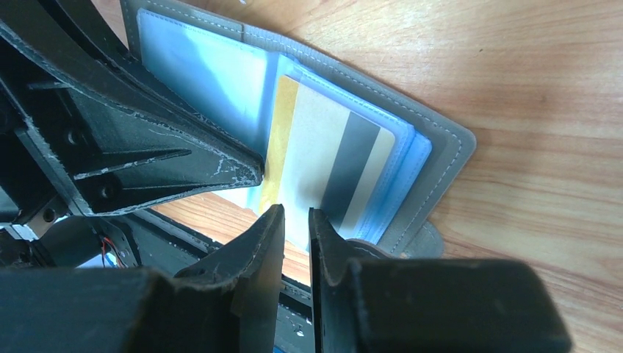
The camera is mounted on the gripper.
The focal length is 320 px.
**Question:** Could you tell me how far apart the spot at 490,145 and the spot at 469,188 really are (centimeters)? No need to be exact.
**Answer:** 2 cm

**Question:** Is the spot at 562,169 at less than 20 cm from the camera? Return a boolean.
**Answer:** true

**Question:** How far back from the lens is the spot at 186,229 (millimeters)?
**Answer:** 288 mm

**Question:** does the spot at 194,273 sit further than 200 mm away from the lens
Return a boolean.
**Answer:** false

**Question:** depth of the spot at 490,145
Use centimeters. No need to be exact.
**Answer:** 10 cm

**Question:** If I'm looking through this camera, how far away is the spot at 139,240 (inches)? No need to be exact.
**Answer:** 14 in

